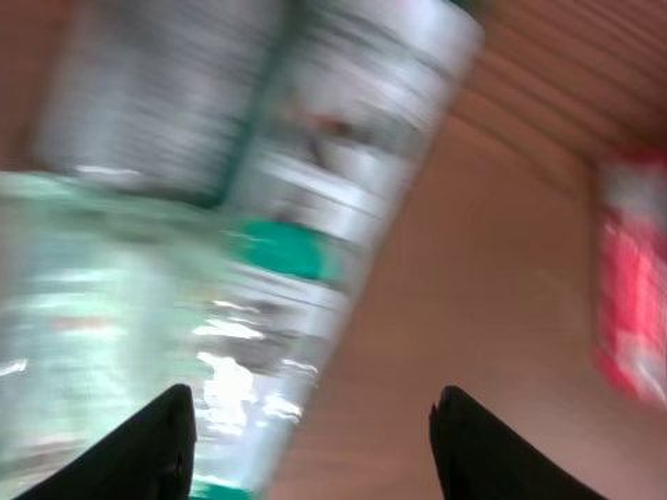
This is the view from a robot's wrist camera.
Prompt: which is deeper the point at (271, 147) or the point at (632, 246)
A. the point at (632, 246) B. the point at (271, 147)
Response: A

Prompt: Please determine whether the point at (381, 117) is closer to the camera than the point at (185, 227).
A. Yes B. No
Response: B

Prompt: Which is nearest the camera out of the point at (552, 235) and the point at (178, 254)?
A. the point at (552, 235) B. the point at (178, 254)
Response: B

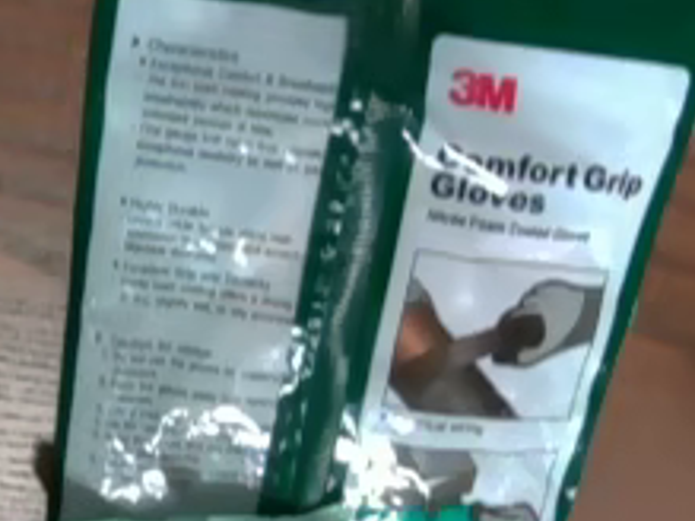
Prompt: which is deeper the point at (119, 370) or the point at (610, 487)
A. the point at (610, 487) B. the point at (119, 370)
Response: A

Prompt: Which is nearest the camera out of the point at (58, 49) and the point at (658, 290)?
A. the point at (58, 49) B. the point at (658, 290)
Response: A

